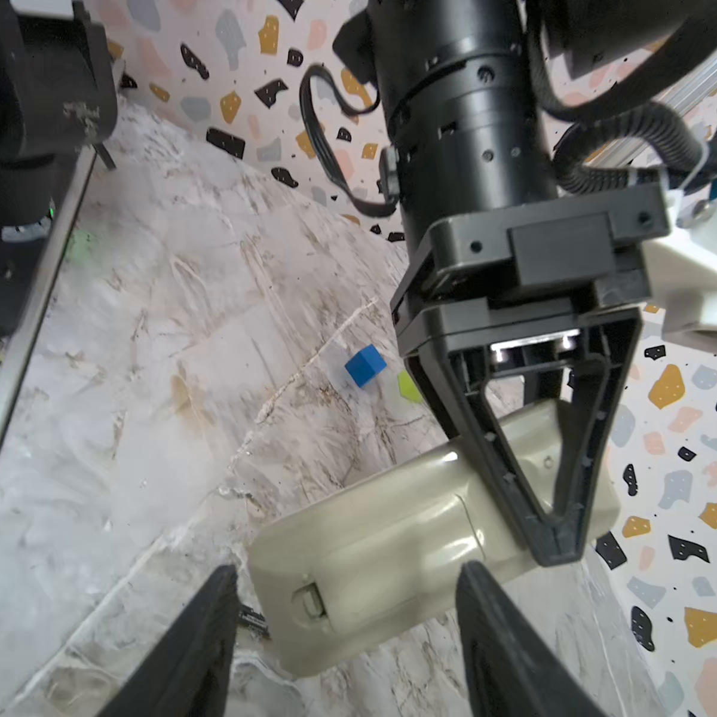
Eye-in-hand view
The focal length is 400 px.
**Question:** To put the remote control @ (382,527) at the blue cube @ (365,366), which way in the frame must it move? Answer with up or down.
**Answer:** Up

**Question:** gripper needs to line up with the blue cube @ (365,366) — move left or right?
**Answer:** Right

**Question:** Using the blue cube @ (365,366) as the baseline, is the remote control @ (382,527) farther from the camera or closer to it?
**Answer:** Closer

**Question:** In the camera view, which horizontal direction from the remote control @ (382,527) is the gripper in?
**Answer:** Left

